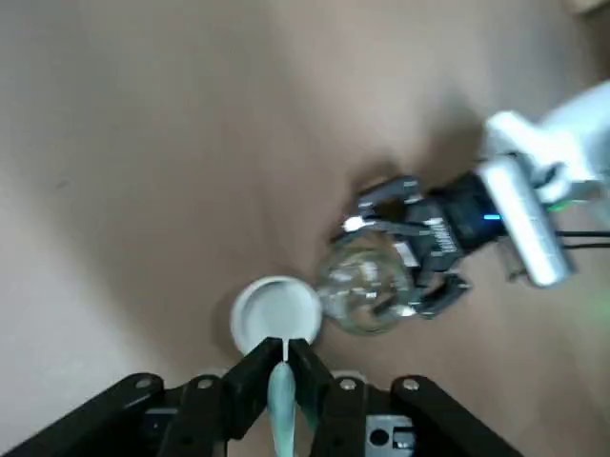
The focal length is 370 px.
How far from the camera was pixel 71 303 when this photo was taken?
0.304 meters

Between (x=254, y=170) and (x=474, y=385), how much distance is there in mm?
373

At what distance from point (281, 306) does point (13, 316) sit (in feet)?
0.714

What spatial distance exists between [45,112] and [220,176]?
0.463 feet

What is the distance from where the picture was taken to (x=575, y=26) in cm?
44.6

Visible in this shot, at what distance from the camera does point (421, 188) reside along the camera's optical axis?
1.317 ft

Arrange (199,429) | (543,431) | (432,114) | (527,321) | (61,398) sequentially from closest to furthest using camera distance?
(199,429) < (61,398) < (432,114) < (527,321) < (543,431)

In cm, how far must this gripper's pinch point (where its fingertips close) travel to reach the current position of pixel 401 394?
6.8

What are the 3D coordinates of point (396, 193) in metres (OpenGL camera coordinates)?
(0.079, 0.035, -0.325)

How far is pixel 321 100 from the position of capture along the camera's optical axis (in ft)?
1.163

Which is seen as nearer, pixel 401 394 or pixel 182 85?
pixel 401 394

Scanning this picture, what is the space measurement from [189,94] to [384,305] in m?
0.258

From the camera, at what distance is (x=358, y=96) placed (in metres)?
0.366

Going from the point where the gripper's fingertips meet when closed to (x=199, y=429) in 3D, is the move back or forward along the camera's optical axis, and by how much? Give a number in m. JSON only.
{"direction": "back", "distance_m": 0.075}

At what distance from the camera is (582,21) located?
1.472ft

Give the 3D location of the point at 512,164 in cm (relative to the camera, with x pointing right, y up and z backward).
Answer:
(15.7, 5.3, -28.1)

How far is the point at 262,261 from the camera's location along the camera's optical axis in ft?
1.158

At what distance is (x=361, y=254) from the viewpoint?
1.141 feet

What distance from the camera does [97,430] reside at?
8.6 centimetres

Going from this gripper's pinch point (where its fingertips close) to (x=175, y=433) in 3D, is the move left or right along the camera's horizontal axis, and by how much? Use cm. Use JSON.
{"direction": "left", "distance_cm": 2.0}

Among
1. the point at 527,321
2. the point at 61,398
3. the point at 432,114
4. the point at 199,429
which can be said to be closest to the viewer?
the point at 199,429

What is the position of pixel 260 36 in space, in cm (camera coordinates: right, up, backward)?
(-4.1, 17.7, -33.0)

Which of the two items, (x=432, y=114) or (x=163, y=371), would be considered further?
(x=432, y=114)

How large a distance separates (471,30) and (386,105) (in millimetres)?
135

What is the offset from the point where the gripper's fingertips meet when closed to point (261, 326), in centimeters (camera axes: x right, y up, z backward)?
(-3.3, -3.5, -18.6)

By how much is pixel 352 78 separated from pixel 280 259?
0.626 ft

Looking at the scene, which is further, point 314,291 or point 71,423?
point 314,291
